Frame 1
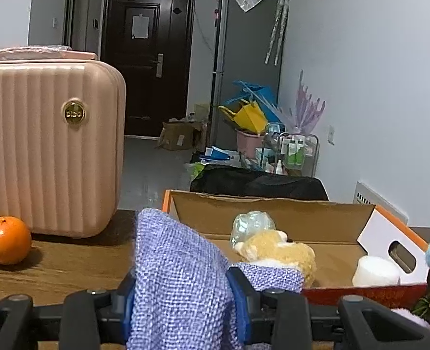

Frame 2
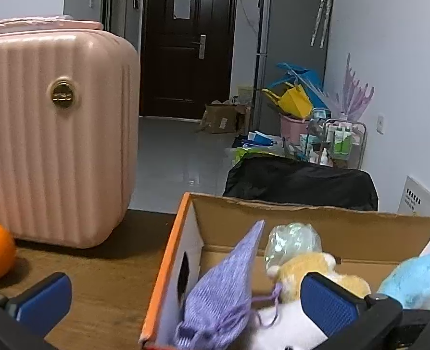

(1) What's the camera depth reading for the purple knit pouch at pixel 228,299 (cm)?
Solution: Depth: 23.9 centimetres.
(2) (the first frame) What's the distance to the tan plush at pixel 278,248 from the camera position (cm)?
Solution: I'd say 38.6 centimetres.
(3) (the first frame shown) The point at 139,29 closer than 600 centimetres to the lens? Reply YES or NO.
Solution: YES
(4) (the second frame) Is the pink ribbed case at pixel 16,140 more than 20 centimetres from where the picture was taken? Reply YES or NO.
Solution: YES
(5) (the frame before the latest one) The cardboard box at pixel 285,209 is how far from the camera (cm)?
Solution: It's roughly 51.1 centimetres from the lens.
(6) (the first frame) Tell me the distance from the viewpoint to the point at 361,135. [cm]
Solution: About 154.0 centimetres.
